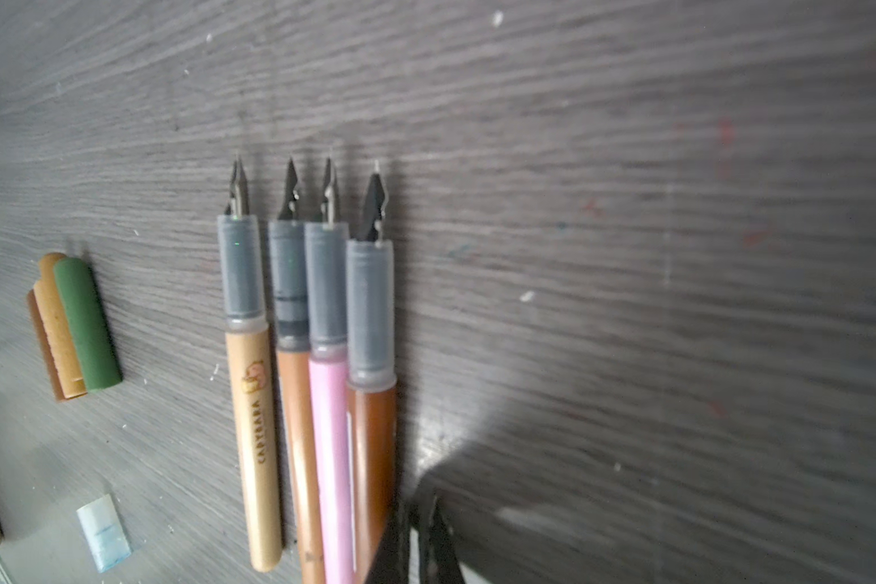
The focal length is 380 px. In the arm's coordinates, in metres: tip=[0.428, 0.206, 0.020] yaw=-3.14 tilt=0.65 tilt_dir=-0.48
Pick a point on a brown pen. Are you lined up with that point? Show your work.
Brown pen: at (371, 327)
Spot straight below the gripper: (414, 522)
Gap right in the picture ~ -0.006 m
Gap up in the picture ~ 0.047 m
Picture right, in the arm's axes = (cos(yaw), sin(yaw)) = (cos(-3.14), sin(-3.14)) = (-1.000, -0.002)
Picture up, in the arm's axes = (-sin(yaw), cos(yaw)) = (0.002, -1.000)
Move = gap right * picture right + gap up * picture up = -0.006 * (-1.000, -0.002) + 0.047 * (0.002, -1.000) = (0.006, -0.047) m
Target = tip + move = (0.428, 0.206) + (0.006, -0.047) = (0.434, 0.159) m
Length of the move = sqrt(0.006**2 + (-0.047)**2) = 0.047 m
Lined up (within 0.02 m)? 0.047 >= 0.02, so no
